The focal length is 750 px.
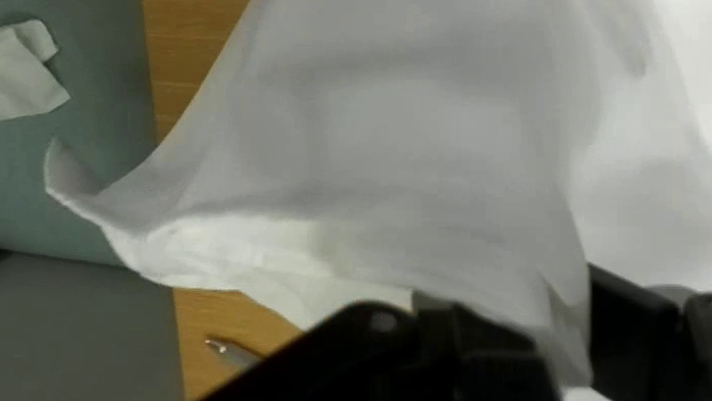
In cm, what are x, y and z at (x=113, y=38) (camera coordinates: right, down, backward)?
(-28.0, -18.8, -86.7)

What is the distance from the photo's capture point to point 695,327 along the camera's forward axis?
0.120m

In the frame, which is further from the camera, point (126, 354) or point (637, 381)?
point (126, 354)

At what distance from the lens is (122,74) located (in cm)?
88.5

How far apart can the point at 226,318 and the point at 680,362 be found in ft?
1.626

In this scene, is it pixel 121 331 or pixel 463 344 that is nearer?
pixel 463 344

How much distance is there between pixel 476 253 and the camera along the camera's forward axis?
0.149m

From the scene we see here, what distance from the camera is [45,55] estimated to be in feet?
2.958

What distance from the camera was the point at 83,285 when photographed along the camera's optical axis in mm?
1049

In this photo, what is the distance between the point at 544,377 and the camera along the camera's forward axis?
0.326 feet

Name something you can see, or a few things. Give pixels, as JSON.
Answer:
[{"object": "white cloth", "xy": [397, 104]}]

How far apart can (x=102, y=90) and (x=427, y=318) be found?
0.845 metres

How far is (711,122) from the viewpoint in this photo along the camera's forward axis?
388mm

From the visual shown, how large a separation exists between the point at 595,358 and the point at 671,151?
0.997ft

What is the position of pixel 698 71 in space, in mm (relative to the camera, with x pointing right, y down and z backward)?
(175, -66, -381)

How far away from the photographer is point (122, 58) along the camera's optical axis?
0.875 m

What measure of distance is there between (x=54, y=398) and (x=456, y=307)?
0.860 metres
